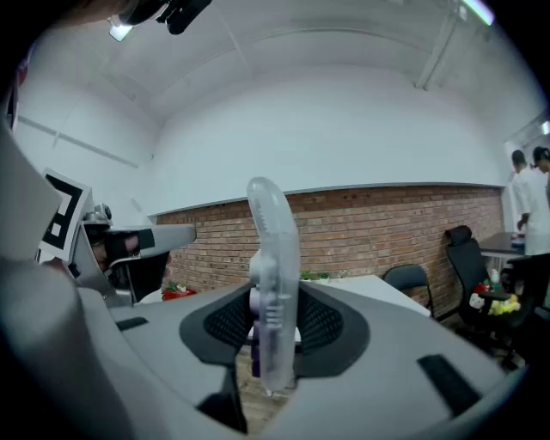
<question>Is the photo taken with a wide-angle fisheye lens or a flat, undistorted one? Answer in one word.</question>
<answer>Fisheye</answer>
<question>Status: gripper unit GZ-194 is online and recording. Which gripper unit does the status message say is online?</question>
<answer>The status message says unit GZ-194 is online.</answer>
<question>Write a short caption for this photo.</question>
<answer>Gripper holding a translucent object indoors</answer>
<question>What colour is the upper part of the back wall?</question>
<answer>The upper part of the back wall is white.</answer>
<question>Could you tell me how far apart the spot at (331,123) and the spot at (273,292) really are in inches?</question>
<answer>48 inches.</answer>
